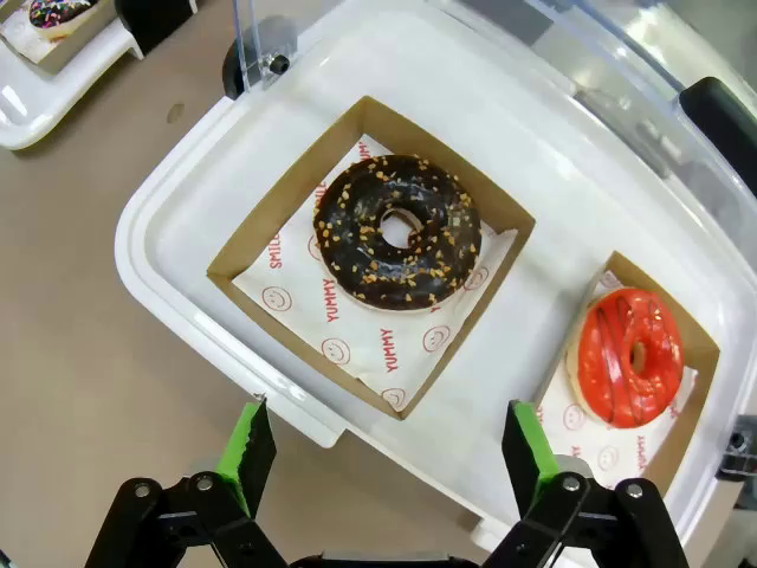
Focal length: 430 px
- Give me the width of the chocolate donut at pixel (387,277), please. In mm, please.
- 88 mm
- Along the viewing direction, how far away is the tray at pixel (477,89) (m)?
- 0.285 m
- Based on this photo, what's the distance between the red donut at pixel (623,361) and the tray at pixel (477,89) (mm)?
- 213 mm
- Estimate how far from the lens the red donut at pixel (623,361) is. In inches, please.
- 8.9 in
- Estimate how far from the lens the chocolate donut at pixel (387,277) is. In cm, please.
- 21.6 cm
